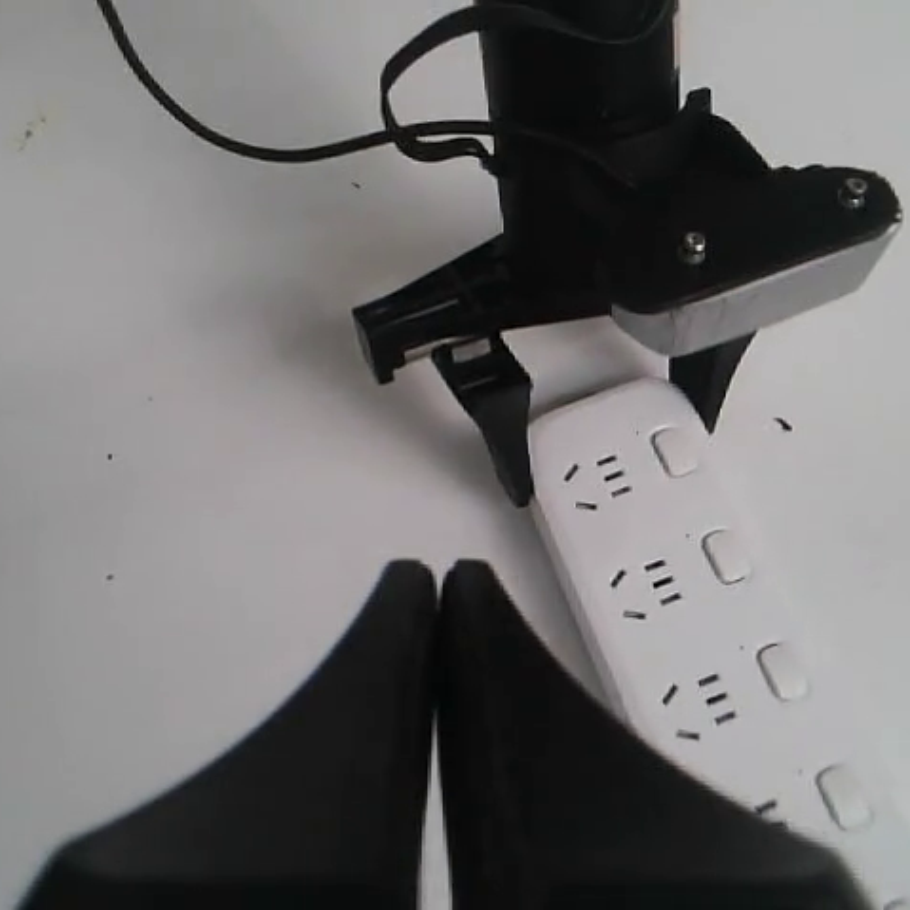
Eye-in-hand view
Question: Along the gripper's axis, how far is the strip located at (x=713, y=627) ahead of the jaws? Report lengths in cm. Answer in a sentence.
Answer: Moving straight along its axis, the tool tip reaches the level of the strip located at (x=713, y=627) after 17.5 centimeters.

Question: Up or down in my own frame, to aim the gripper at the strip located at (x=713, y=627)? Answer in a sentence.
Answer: In gripper coordinates, pointing straight at the strip located at (x=713, y=627) requires the gripper to move down.

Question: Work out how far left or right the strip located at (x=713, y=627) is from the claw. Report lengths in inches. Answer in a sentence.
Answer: Centering the tool tip on the strip located at (x=713, y=627) calls for a sideways translation of 3.9 inches right.

